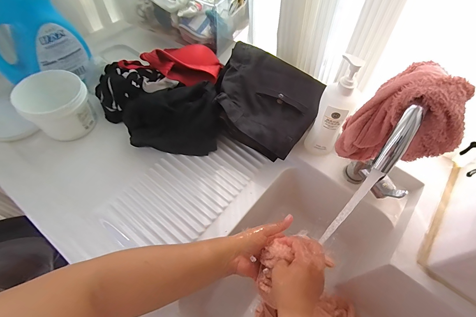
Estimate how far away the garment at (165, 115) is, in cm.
56.3
